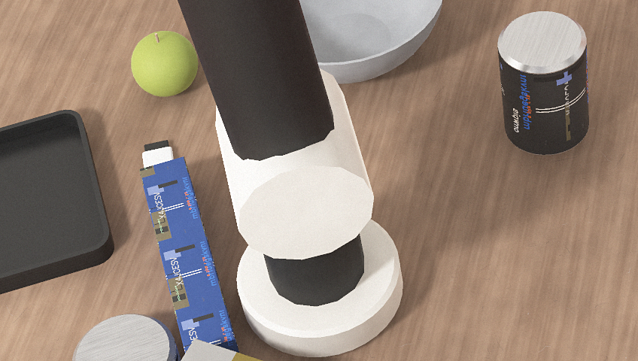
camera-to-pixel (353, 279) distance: 1.4 metres
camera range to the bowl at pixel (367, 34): 1.6 metres
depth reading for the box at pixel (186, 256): 1.4 metres
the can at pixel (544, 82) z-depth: 1.4 metres
